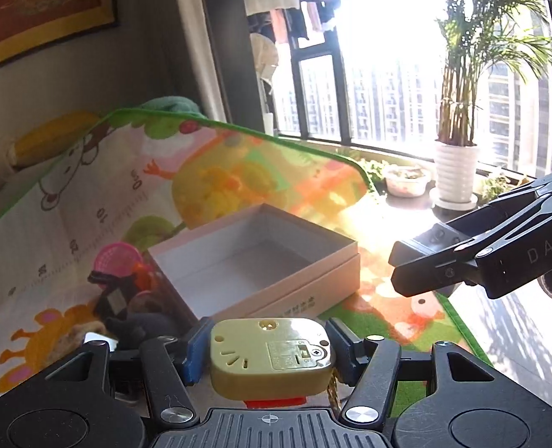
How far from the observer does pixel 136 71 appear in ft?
3.912

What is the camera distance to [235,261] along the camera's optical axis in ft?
1.517

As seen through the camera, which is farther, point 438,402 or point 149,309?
point 149,309

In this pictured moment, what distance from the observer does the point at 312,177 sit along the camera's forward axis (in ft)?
1.903

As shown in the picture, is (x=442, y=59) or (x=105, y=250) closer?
(x=105, y=250)

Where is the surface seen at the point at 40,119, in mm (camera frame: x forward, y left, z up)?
(1017, 1002, 475)

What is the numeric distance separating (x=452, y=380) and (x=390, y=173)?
2.252 metres

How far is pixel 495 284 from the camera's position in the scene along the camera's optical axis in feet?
0.361

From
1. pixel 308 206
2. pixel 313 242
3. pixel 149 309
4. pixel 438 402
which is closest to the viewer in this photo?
pixel 438 402

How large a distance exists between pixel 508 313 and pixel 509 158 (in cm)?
201.7

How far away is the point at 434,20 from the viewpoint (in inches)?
54.62

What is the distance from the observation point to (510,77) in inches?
56.30

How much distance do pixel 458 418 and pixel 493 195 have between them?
190.6 centimetres

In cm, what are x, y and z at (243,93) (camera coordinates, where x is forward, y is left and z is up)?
(119.2, 12.9, 53.2)

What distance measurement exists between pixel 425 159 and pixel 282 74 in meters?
1.917

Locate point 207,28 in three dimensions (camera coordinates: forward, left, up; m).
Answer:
(0.826, 0.208, 0.614)

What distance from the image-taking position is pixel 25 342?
12.49 inches

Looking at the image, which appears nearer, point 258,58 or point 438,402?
point 438,402

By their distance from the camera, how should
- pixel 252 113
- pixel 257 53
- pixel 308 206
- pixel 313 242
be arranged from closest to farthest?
pixel 313 242
pixel 308 206
pixel 252 113
pixel 257 53

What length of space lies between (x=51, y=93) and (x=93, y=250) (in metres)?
0.986

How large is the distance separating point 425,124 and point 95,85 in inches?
88.97

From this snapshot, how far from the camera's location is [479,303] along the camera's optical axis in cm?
30.3

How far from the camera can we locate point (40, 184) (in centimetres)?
64.0
